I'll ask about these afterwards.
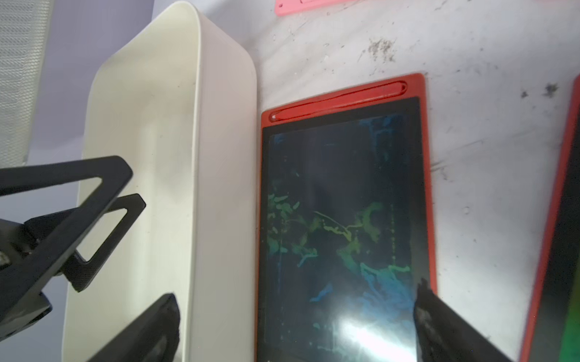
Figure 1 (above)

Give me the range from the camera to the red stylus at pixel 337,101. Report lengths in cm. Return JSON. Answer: {"value_cm": 19.9}
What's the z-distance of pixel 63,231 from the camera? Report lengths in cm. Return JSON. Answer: {"value_cm": 12.8}
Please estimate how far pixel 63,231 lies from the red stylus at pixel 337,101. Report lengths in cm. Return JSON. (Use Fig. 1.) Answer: {"value_cm": 18.9}
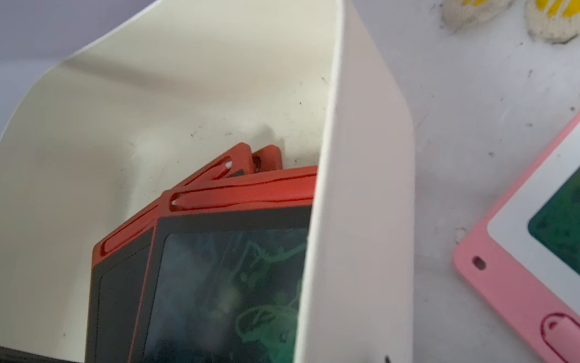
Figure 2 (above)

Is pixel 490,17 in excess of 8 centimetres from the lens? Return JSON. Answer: {"value": true}
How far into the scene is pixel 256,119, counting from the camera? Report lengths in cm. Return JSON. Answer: {"value_cm": 21.2}
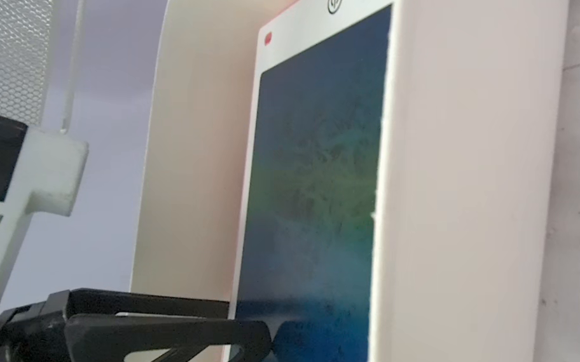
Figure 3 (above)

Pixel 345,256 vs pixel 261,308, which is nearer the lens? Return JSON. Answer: {"value": "pixel 345,256"}
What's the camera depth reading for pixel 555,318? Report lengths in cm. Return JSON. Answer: {"value_cm": 11.3}
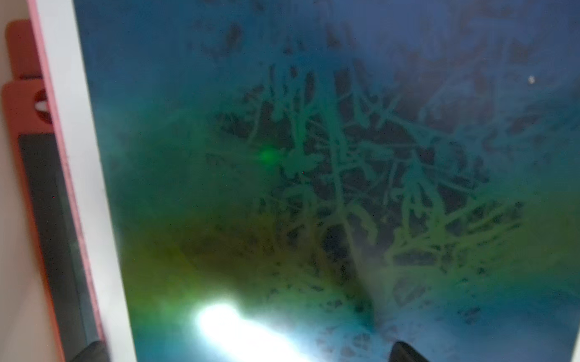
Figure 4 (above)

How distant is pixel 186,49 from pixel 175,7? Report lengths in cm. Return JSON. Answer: {"value_cm": 1.0}
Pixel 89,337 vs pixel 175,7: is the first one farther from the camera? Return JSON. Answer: {"value": true}
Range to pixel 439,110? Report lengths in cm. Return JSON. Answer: {"value_cm": 9.6}
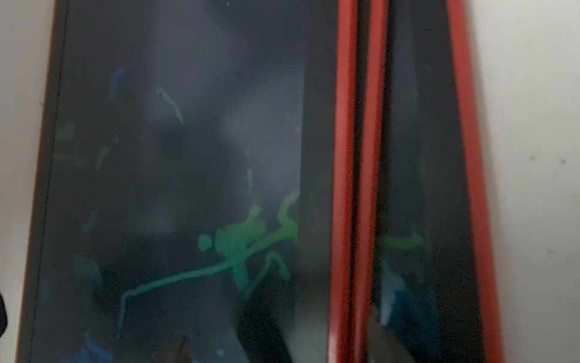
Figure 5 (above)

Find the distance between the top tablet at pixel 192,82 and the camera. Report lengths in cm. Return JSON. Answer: {"value_cm": 12.4}
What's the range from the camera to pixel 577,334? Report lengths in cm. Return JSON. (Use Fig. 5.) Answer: {"value_cm": 9.1}
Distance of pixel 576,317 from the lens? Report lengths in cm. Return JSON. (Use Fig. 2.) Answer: {"value_cm": 10.6}
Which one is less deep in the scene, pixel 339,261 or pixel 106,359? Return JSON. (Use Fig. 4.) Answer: {"value": "pixel 106,359"}
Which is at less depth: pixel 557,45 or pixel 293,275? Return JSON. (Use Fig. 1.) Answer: {"value": "pixel 557,45"}
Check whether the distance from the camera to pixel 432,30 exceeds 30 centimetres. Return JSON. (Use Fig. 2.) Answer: {"value": false}
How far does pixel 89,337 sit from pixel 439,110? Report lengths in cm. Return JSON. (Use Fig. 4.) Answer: {"value_cm": 15.8}
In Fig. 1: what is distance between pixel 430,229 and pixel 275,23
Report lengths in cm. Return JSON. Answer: {"value_cm": 22.6}
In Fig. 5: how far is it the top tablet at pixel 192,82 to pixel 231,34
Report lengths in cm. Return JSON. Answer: {"value_cm": 2.0}
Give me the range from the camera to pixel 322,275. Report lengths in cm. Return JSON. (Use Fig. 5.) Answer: {"value_cm": 9.8}
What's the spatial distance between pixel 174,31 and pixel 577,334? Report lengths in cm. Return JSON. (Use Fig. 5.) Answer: {"value_cm": 12.9}
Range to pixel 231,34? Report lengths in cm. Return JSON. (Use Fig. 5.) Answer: {"value_cm": 11.5}
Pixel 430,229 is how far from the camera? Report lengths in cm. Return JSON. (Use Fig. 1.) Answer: {"value_cm": 15.7}
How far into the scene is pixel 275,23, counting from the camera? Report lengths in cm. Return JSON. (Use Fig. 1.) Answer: {"value_cm": 24.6}
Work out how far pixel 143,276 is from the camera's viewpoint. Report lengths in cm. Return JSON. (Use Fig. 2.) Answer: {"value_cm": 20.9}
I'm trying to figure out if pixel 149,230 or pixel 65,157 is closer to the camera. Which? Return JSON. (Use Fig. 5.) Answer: {"value": "pixel 149,230"}
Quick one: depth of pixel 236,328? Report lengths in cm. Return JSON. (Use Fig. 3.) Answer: {"value_cm": 20.0}
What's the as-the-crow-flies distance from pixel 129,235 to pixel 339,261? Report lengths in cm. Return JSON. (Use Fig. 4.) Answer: {"value_cm": 8.2}
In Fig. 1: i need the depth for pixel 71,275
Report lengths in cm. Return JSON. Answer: {"value_cm": 20.5}
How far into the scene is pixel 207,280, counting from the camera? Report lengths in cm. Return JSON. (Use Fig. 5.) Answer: {"value_cm": 11.7}
